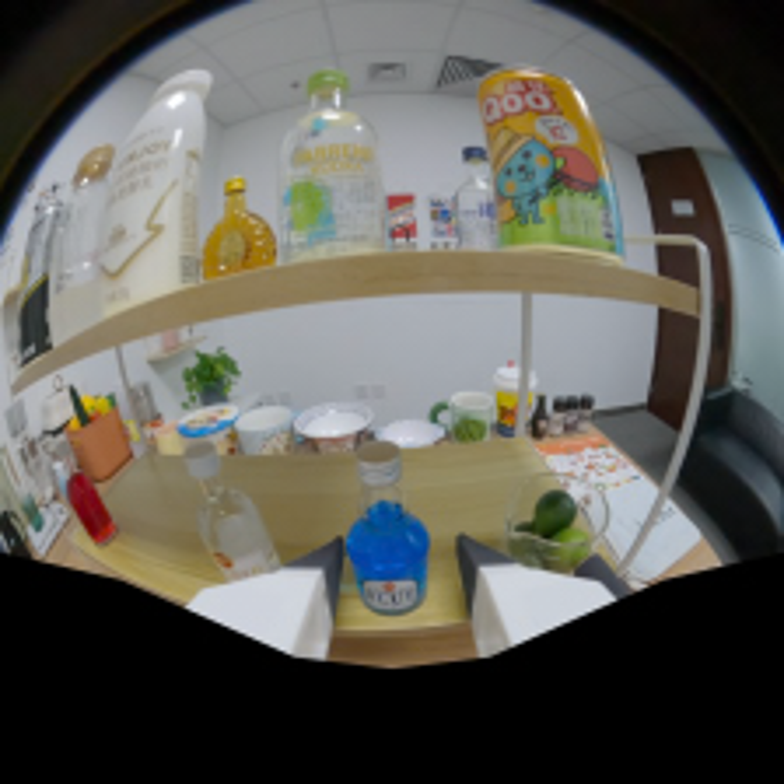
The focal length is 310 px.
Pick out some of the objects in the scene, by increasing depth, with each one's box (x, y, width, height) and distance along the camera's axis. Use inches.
- clear glass bottle: [280, 70, 105, 192]; 3.0 in
- green lime: [546, 528, 46, 42]; 4.5 in
- blue liquid bottle: [346, 441, 84, 175]; 4.8 in
- glass bowl: [504, 472, 112, 102]; 4.9 in
- clear glass bottle: [186, 441, 94, 140]; 5.0 in
- green lime: [536, 490, 42, 49]; 5.5 in
- clear glass bottle: [455, 147, 42, 101]; 6.7 in
- amber glass bottle: [203, 178, 73, 102]; 7.1 in
- white bowl: [294, 402, 80, 50]; 21.8 in
- white bowl: [374, 420, 70, 28]; 23.4 in
- green plant: [182, 346, 60, 64]; 48.6 in

